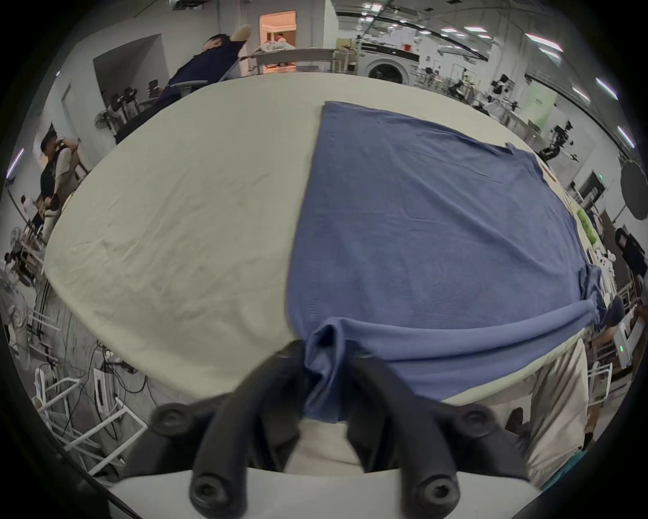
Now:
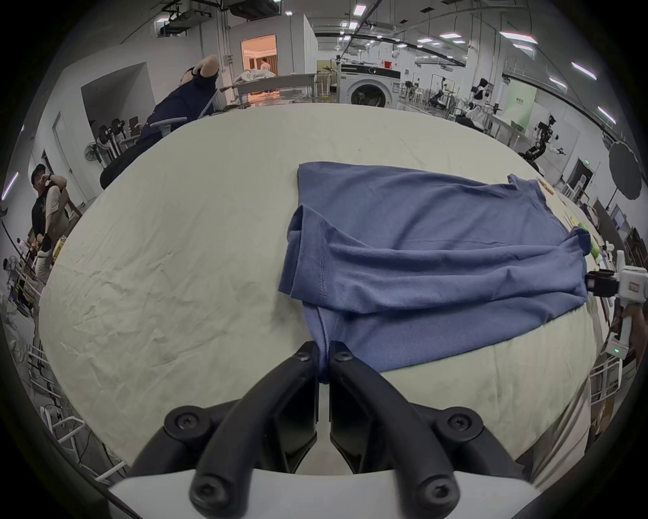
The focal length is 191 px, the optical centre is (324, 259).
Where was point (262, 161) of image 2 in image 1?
[290, 103]
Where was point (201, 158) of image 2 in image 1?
[231, 103]
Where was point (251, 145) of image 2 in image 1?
[278, 95]
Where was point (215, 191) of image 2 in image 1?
[250, 118]
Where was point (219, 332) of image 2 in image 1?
[253, 187]
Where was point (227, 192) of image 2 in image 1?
[262, 118]
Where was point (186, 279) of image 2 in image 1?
[226, 162]
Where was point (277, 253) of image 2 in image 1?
[306, 146]
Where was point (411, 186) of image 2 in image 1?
[415, 128]
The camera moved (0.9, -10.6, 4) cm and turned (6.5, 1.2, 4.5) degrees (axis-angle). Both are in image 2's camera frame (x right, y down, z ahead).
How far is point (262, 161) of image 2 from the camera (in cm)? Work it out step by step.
In image 1: (290, 103)
Lens distortion: too large to triangulate
Depth by eye: about 30.0 cm
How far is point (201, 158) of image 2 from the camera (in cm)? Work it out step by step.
In image 1: (231, 103)
Lens distortion: too large to triangulate
Depth by eye: about 33.9 cm
